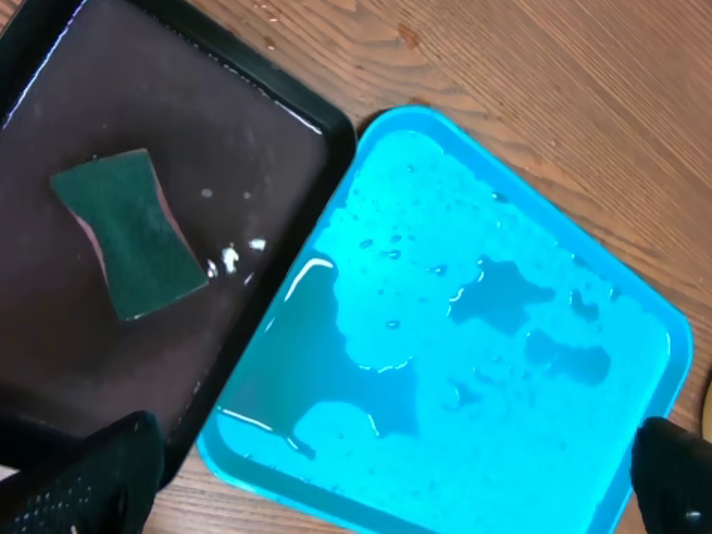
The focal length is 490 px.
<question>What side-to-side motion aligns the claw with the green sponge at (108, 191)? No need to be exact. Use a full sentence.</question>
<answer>The off-center distance of the green sponge at (108, 191) from the gripper centerline is 16 centimetres left.</answer>
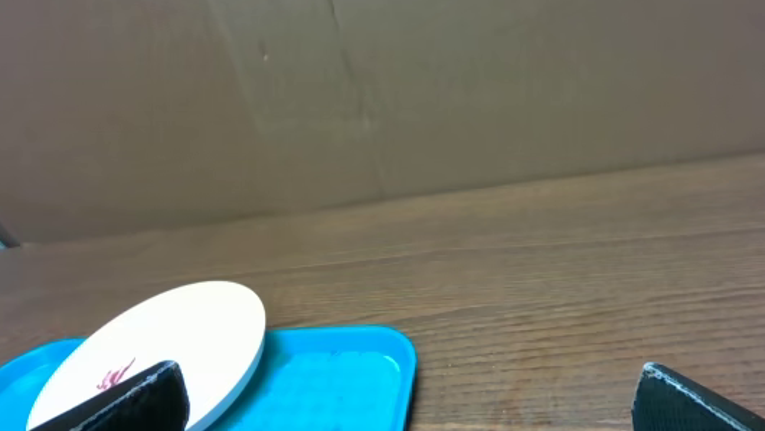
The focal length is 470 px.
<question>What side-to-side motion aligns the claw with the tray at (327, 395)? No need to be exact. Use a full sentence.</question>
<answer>The off-center distance of the tray at (327, 395) from the gripper centerline is 6 centimetres left.</answer>
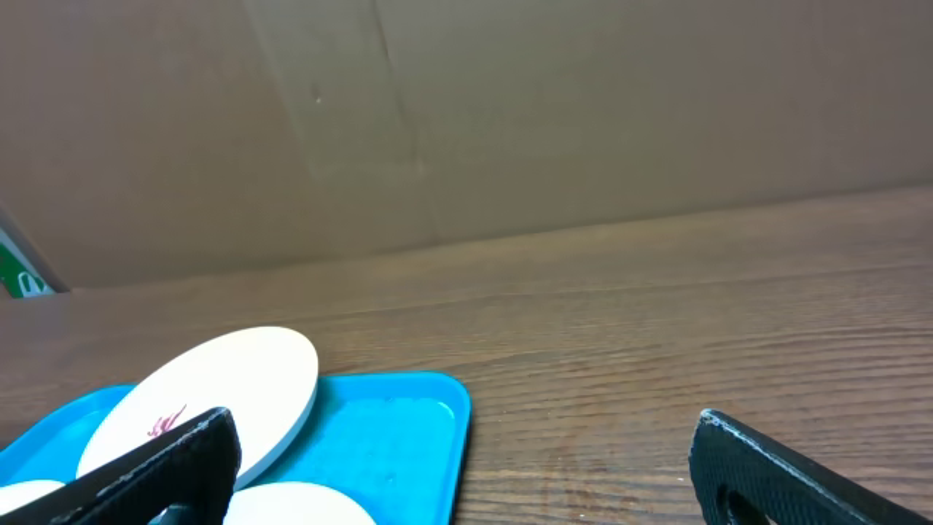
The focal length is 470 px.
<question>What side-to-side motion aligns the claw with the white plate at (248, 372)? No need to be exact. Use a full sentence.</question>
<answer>The off-center distance of the white plate at (248, 372) from the gripper centerline is 20 centimetres left.</answer>
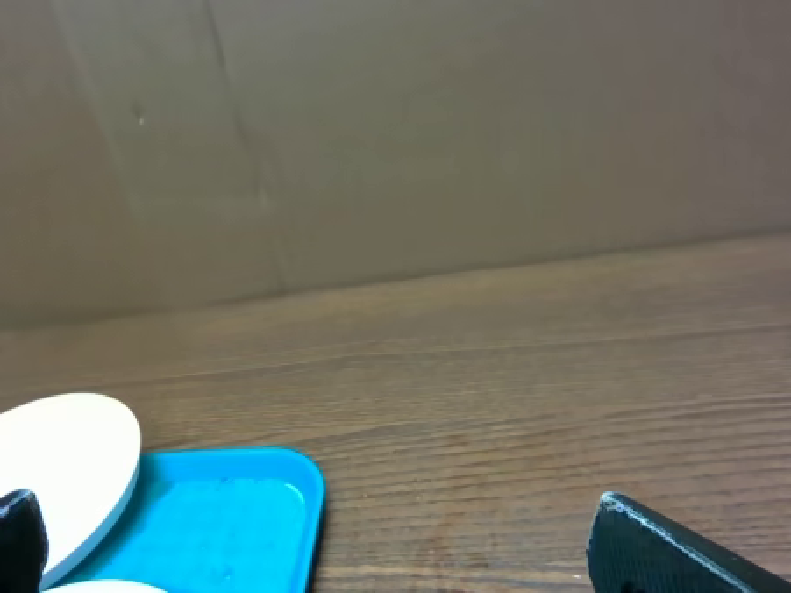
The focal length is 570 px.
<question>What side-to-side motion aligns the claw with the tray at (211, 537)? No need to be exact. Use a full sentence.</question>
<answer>The off-center distance of the tray at (211, 537) from the gripper centerline is 6 centimetres left.</answer>
